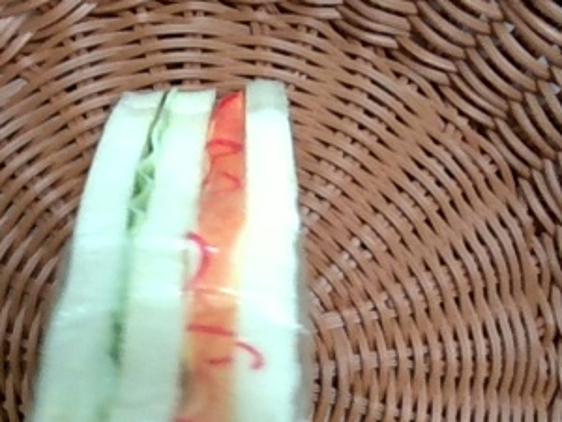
Is the point at column 546, row 143 more in the foreground than the sandwich near column 175, row 377?

No

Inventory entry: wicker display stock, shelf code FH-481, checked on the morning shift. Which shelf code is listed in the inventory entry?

FH-481

How far is the point at column 272, row 286 from me, looking through this camera?

6.1 inches

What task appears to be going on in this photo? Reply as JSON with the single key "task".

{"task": "picking up or placing packaged food"}

What is the depth value of the basket near column 493, row 190?

9.1 inches

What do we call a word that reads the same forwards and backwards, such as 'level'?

A palindrome

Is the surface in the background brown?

Yes, it is

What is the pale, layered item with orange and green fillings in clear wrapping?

A sandwich

